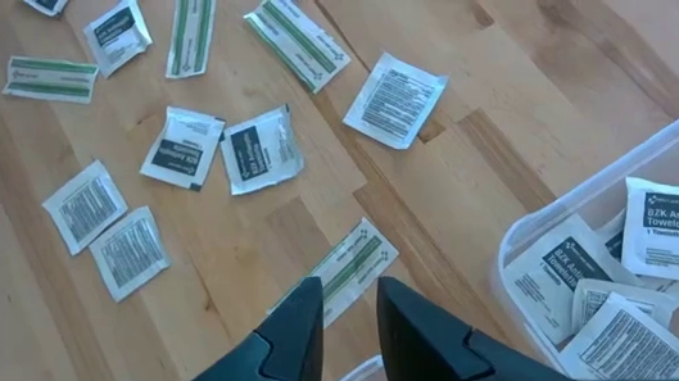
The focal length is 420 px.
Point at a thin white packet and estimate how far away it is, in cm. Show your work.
Position in the image: (85, 205)
Edges: (58, 229), (114, 184)
Apparent span = √((114 − 58)² + (229 − 184)²) = 72 px
True span ≈ 5.7 cm
Depth = focal length × true span ÷ apparent span = 420 × 5.7 ÷ 72 = 33.2 cm
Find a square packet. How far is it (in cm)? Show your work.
Position in the image: (390, 109)
Edges: (374, 137), (415, 68)
Apparent span = √((415 − 374)² + (137 − 68)²) = 80 px
True span ≈ 5.6 cm
Depth = focal length × true span ÷ apparent span = 420 × 5.6 ÷ 80 = 29.4 cm
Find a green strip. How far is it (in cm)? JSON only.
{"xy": [19, 63], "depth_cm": 35.8}
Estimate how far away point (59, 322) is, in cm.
30.5
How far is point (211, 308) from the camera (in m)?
0.283
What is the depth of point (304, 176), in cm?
28.6
